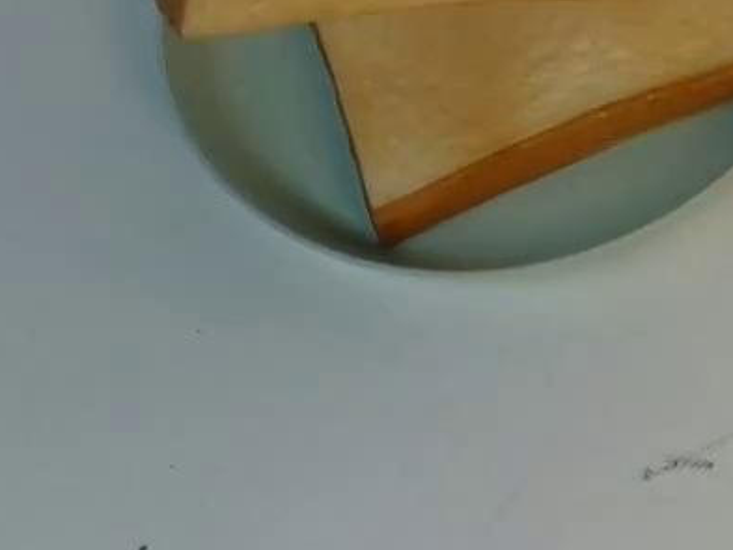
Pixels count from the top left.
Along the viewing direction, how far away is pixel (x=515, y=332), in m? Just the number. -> 0.420
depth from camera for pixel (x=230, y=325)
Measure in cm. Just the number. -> 44.5
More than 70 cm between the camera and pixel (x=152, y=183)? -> no
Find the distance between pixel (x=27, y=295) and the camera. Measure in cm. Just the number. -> 46.7
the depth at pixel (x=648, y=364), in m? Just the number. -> 0.406
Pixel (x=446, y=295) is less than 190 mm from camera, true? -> no
